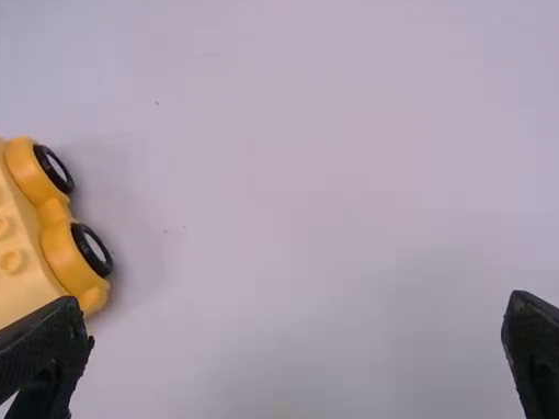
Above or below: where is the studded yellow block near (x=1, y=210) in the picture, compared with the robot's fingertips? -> above
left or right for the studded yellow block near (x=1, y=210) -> left
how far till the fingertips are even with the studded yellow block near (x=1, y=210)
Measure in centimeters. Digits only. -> 7.6
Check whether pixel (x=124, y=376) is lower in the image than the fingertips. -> yes
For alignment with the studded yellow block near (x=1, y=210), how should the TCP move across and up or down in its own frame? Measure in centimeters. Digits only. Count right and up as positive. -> -11.9, -2.1
